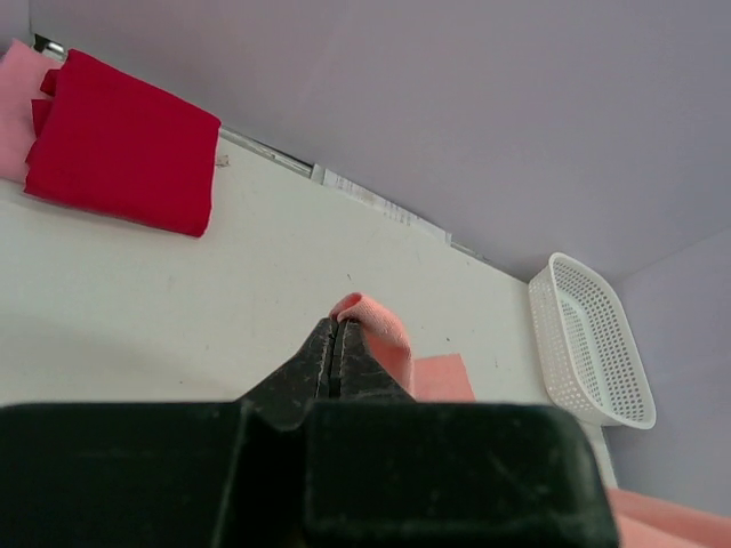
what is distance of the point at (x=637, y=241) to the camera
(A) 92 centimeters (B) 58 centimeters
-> (A) 92 centimeters
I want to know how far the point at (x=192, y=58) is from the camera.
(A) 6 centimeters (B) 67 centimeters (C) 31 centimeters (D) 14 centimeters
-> (B) 67 centimeters
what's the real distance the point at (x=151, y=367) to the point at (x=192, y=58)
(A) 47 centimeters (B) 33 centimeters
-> (A) 47 centimeters
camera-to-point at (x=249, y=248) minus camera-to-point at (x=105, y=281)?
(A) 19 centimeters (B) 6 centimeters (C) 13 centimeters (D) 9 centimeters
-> (C) 13 centimeters
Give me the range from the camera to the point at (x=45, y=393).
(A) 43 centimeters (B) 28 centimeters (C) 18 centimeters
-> (A) 43 centimeters
